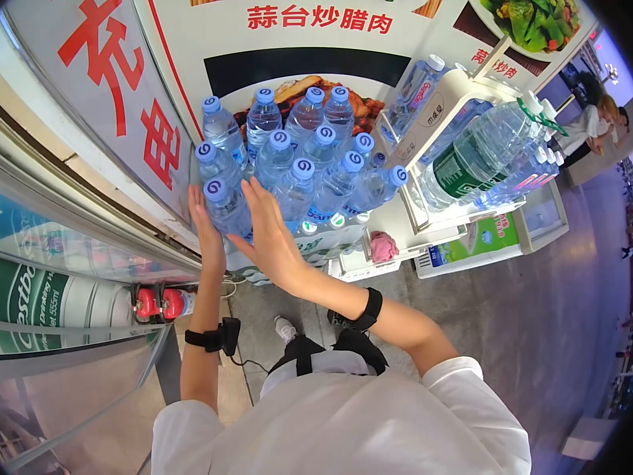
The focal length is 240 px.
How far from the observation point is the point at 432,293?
159.4cm

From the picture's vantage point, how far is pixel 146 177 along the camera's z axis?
23.2cm

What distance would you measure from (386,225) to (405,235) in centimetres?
7.8

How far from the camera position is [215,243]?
0.360 metres

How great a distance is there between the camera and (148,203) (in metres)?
0.267

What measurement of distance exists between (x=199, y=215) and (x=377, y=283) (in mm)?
1353

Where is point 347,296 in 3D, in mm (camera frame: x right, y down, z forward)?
(44, 80, 327)

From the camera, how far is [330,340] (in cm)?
137.3

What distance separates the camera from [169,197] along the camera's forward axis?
12.23 inches

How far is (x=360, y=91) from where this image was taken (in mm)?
430

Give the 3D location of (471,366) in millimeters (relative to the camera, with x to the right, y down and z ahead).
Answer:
(195, 156, 224)

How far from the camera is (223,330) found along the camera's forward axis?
0.370 meters

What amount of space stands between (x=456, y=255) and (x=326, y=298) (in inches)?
41.70

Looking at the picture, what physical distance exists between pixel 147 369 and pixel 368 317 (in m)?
1.485

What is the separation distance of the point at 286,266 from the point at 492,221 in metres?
0.931

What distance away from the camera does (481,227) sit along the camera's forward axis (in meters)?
0.877

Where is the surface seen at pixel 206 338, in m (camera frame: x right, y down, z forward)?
(-0.174, 0.164, 0.340)
